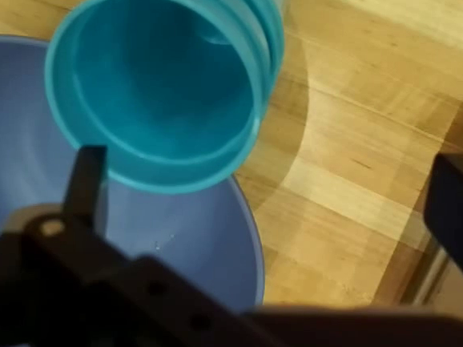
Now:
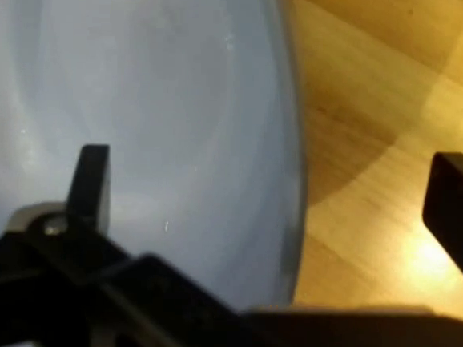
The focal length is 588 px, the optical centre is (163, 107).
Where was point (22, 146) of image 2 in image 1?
hidden
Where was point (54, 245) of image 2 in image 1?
on the gripper
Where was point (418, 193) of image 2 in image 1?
[293, 210]
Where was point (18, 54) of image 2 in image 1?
[38, 164]
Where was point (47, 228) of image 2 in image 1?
on the gripper
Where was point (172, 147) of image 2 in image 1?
[157, 207]
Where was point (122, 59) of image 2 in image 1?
hidden
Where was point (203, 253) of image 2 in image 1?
[187, 263]
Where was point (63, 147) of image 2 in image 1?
hidden
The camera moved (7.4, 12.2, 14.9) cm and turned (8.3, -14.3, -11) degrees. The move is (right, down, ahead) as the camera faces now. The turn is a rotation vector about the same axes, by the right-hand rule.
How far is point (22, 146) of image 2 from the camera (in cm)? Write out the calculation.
In image 1: hidden, so can't triangulate
Estimated depth ≈ 28.8 cm
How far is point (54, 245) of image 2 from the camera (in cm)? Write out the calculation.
In image 1: it moves with the camera, so can't triangulate
Estimated depth ≈ 10.8 cm
